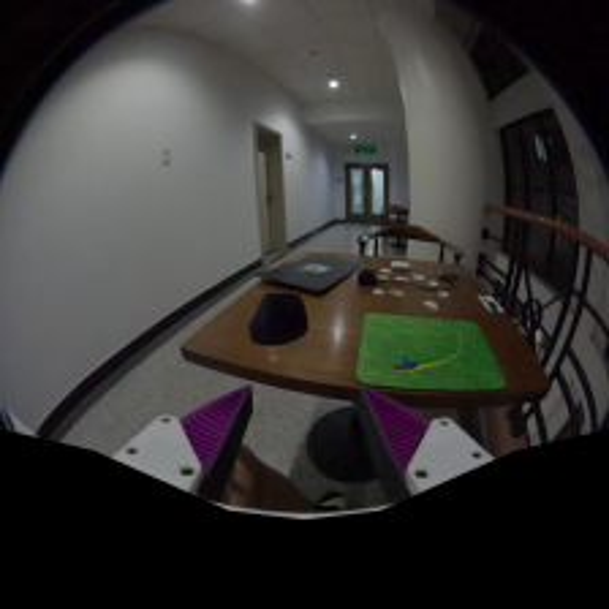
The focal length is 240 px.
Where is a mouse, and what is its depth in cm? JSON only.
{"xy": [278, 319], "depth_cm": 41.4}
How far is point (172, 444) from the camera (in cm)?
7.6
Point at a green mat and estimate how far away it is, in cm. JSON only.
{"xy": [430, 349], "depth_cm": 36.4}
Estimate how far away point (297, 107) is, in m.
3.349
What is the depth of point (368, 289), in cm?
61.3
